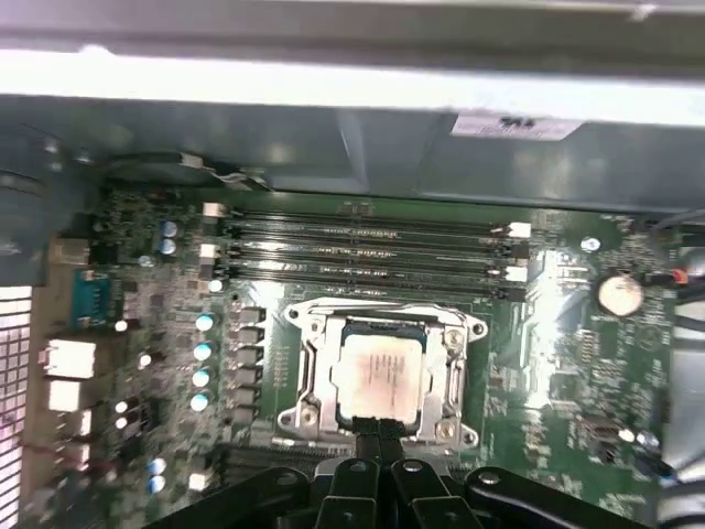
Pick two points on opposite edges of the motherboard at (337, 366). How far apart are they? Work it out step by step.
True span ≈ 28.5 cm
Opposite edges: (124, 355), (666, 383)
Span in pixels = √((666 − 124)² + (383 − 355)²) = 543 px
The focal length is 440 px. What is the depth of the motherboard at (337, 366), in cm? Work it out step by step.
Distance = focal length × true span / span in pixels = 440 × 28.5 / 543 = 23.1 cm
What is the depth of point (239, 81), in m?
0.081
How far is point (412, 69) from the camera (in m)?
0.076
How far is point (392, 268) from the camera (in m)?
0.225
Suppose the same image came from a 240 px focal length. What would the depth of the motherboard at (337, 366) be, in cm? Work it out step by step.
Distance = focal length × true span / span in pixels = 240 × 28.5 / 543 = 12.6 cm
